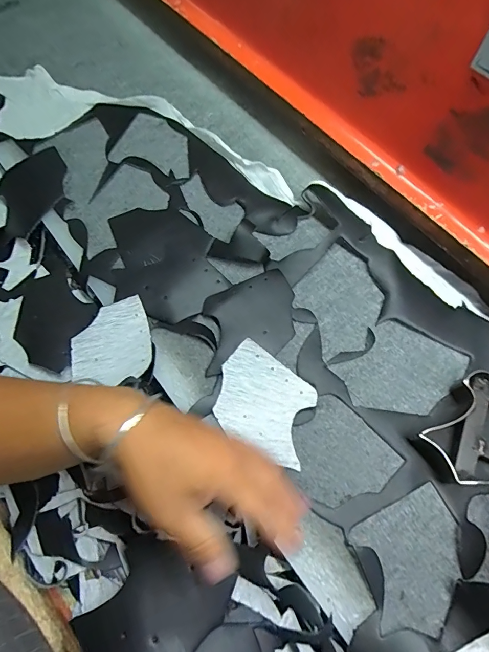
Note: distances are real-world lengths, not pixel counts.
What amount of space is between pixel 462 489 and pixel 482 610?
95 mm

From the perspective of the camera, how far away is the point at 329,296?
0.46m

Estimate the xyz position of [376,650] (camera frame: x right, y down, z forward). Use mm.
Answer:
(110, 269, 329)

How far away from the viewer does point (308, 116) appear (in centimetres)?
46.7

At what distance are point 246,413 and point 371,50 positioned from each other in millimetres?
374

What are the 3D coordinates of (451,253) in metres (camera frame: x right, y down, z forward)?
(0.221, -0.077, 0.421)

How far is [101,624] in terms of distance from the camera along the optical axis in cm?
32.9

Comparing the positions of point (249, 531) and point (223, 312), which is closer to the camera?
point (249, 531)

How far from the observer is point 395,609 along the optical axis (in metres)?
0.34

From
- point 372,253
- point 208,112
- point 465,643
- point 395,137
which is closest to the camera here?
point 465,643

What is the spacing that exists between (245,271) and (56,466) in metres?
0.28

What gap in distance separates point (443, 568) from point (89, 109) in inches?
26.95

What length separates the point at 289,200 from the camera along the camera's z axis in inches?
19.71

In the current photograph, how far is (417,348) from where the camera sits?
1.424 ft

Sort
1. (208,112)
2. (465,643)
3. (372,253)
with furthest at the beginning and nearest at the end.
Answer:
(208,112) > (372,253) > (465,643)

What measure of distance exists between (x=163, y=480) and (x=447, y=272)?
0.39 meters

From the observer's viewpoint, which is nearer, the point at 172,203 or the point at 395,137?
the point at 395,137

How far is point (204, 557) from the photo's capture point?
0.26 m

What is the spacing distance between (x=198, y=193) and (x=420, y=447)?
0.39m

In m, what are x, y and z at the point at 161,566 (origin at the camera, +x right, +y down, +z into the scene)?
(-0.074, 0.215, 0.353)

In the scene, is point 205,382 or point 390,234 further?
point 390,234

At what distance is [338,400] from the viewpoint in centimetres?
41.1

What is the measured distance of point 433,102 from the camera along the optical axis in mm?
365
